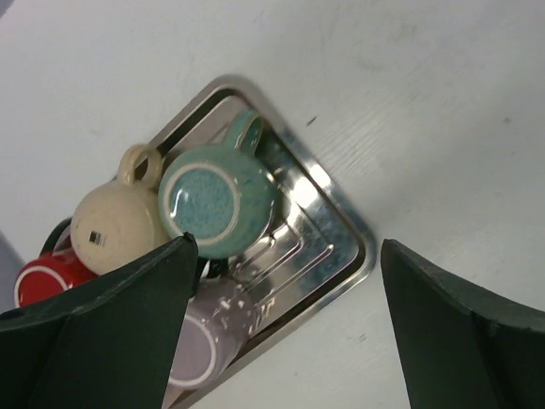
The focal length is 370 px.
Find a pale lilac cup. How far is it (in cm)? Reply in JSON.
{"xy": [220, 317], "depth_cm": 34.0}
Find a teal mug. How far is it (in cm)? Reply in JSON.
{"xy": [218, 194], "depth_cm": 31.5}
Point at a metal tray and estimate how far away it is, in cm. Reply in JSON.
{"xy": [316, 253], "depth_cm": 38.7}
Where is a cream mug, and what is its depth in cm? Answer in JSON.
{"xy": [116, 223], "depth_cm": 33.2}
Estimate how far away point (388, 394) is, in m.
0.385
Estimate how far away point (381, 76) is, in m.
0.360
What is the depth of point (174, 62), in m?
0.403
